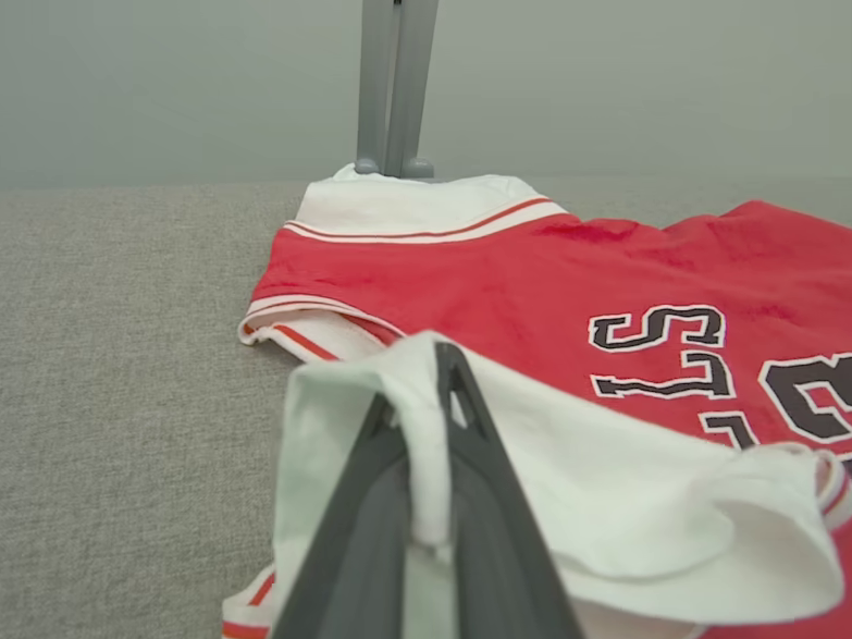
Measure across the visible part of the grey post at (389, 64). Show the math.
True size ≈ 7.8 cm
Edges: (360, 63), (430, 67)
Apparent size = √((430 − 360)² + (67 − 63)²) = 70 px
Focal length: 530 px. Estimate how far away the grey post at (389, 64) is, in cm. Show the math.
Distance = focal length × true size ÷ apparent size = 530 × 7.8 ÷ 70 = 59.1 cm
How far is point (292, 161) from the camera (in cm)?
62.4
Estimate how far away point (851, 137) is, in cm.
83.4
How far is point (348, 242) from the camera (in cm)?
26.2
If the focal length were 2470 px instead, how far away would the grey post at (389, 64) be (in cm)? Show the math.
Distance = focal length × true size ÷ apparent size = 2470 × 7.8 ÷ 70 = 275.2 cm
